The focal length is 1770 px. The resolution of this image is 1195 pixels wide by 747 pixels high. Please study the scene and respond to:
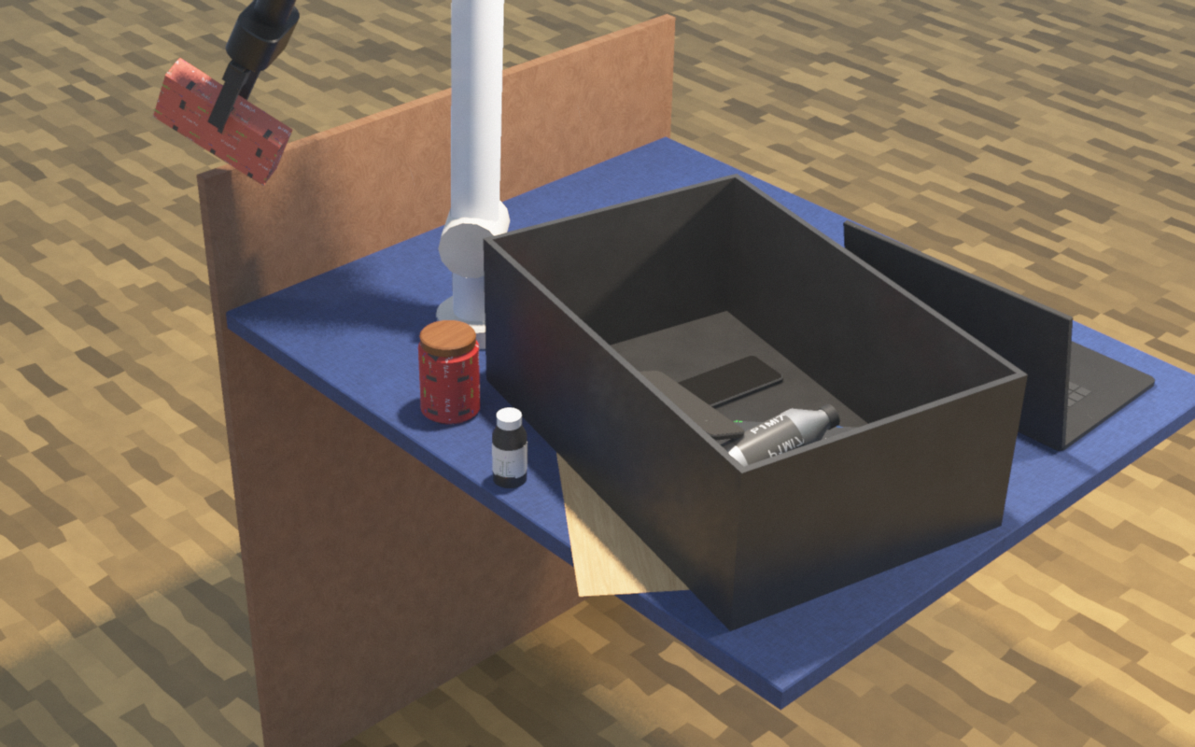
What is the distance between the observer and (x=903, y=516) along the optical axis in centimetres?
205.9

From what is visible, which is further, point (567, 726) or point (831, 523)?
point (567, 726)

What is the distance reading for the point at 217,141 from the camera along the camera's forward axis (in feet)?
7.884

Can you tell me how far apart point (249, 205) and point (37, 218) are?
253.9 cm

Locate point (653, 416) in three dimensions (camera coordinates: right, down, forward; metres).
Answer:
(0.065, 0.050, 2.021)

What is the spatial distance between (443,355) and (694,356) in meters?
0.393

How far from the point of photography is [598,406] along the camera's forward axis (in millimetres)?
2141

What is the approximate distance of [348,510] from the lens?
2927 mm

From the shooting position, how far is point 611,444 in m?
2.139

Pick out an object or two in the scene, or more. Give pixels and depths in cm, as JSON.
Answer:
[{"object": "box", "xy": [241, 133], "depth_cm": 236.9}, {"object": "phone", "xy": [732, 381], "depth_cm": 241.6}]

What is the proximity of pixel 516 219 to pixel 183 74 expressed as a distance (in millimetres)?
654

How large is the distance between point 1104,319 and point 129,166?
2750 millimetres

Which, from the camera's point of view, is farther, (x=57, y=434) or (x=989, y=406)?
(x=57, y=434)

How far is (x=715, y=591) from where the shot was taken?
6.568 feet

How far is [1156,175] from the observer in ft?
16.951

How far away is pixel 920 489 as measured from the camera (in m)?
2.050

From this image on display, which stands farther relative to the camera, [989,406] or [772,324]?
[772,324]

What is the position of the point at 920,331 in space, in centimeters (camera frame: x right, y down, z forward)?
(40.1, -5.2, 219.3)
